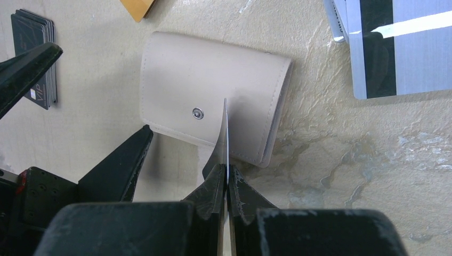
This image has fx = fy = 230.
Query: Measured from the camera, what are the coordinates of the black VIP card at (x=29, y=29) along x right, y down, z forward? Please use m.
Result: (-0.204, -0.103, 0.232)
